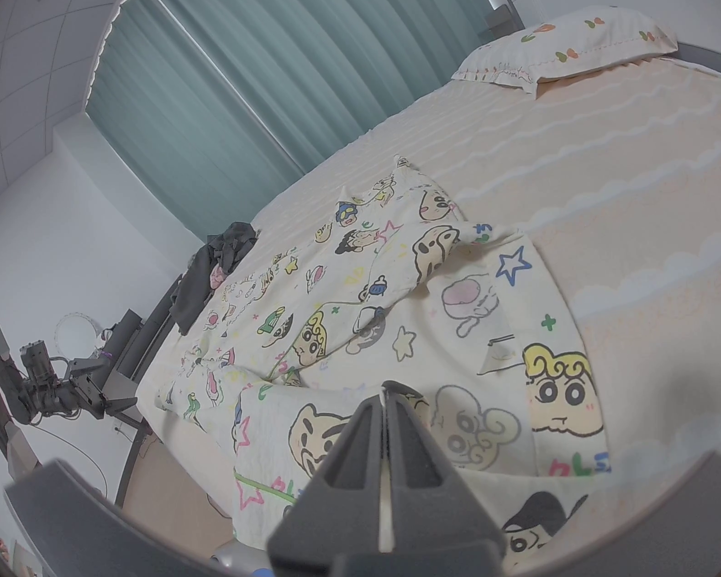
How far is the spot at pixel (429, 358) from me, looking through this camera? Use inches.
Answer:
roughly 4.9 inches
Distance of the spot at pixel (205, 465) from the lens? Use inches.
Answer:
roughly 7.9 inches
Is the spot at pixel (369, 433) or is the spot at pixel (502, 349) the farther one from the camera?
Answer:
the spot at pixel (502, 349)
Tell me how far it is between the spot at pixel (429, 358) and the spot at pixel (485, 92). Use inches.
Answer:
roughly 24.3 inches
How much distance separates the camera from the spot at pixel (462, 357)? Use inches.
Answer:
roughly 4.5 inches
What's the camera depth reading for the spot at pixel (281, 108)? Use inches.
Answer:
roughly 51.9 inches
Taking 33 inches as the threshold, is the spot at pixel (485, 92) beyond it from the camera?
Answer:
no
distance from the spot at pixel (369, 433) to the spot at pixel (281, 108)? Use inches.
Answer:
roughly 73.2 inches
